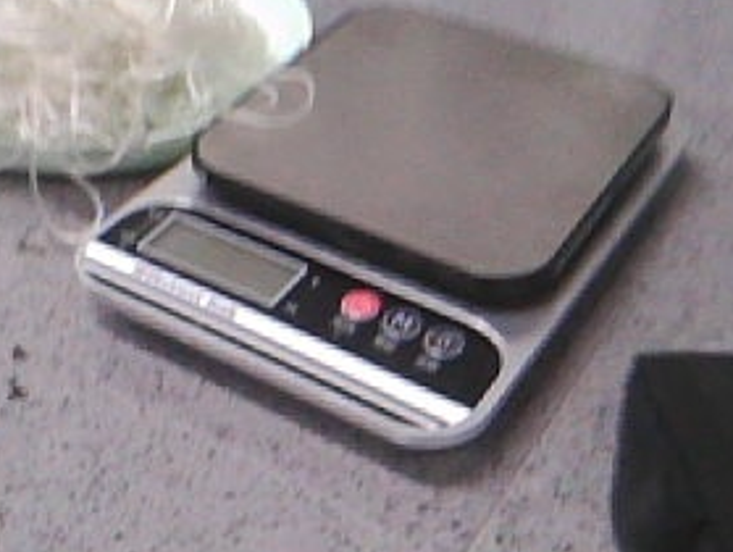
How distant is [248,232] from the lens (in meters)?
0.443

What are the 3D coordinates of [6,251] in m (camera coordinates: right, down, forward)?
(-0.130, -0.009, 0.464)

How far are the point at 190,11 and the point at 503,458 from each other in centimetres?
22.2

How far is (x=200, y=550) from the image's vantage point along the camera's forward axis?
0.366 meters

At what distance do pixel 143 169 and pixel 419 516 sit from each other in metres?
0.191

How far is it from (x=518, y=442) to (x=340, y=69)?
0.562ft

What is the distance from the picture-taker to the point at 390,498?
0.385m

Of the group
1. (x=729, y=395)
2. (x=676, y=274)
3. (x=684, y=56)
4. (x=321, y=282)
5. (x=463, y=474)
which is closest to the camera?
(x=729, y=395)

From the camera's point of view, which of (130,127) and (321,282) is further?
(130,127)

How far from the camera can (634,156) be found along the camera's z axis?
466 millimetres

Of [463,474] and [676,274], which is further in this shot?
[676,274]

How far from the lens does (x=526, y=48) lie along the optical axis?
1.701ft

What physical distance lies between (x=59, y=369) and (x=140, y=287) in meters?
0.036

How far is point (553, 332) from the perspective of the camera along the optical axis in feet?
1.361

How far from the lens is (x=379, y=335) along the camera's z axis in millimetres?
405

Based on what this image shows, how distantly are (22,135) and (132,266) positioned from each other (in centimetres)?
8.8

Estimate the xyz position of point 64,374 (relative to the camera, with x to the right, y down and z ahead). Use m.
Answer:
(-0.097, 0.031, 0.416)

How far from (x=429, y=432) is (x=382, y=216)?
8.3cm

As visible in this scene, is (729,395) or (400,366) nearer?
(729,395)

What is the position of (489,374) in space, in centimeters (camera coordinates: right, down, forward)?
(3.6, 2.8, 39.4)

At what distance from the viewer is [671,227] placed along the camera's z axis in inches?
19.41

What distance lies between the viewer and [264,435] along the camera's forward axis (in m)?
0.401

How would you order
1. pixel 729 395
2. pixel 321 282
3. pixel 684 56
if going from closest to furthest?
pixel 729 395 < pixel 321 282 < pixel 684 56
